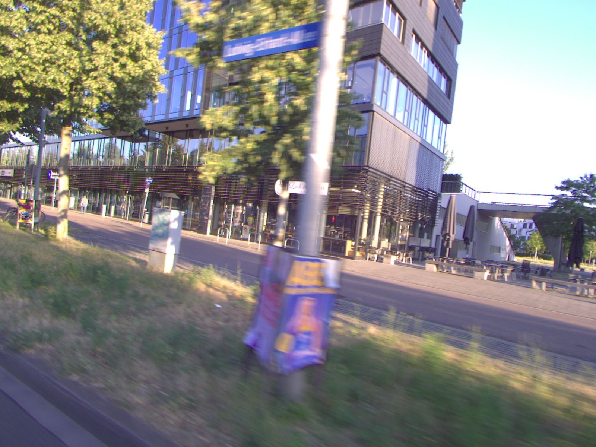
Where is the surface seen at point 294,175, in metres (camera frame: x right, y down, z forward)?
(-0.05, -0.69, 5.54)

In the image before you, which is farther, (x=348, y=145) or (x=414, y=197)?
(x=414, y=197)

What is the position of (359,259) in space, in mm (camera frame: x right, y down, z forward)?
(3503, 1932, 20526)

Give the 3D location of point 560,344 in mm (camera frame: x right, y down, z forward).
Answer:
(5234, 2313, 6960)

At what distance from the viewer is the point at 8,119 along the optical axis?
1074 cm

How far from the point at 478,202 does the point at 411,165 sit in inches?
734

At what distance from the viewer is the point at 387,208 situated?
21.6 metres

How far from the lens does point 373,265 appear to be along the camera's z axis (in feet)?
61.0

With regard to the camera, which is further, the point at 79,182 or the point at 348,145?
the point at 79,182

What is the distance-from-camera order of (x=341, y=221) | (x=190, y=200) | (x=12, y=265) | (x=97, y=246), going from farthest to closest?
(x=341, y=221)
(x=190, y=200)
(x=97, y=246)
(x=12, y=265)

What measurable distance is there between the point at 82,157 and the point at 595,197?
51.0m

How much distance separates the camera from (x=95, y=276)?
20.1ft

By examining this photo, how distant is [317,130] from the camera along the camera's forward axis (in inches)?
116

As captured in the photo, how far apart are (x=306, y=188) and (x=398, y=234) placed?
22.0m

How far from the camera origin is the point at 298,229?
295cm

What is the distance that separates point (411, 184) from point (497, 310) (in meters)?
15.4

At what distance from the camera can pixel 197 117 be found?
4.72 metres

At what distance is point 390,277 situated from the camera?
578 inches

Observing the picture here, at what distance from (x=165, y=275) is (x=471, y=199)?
35.3 m

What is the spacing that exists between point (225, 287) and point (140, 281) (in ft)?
5.38

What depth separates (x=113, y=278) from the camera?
6146mm

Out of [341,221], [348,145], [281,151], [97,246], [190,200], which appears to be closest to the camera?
[281,151]

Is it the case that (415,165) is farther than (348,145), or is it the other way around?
(415,165)
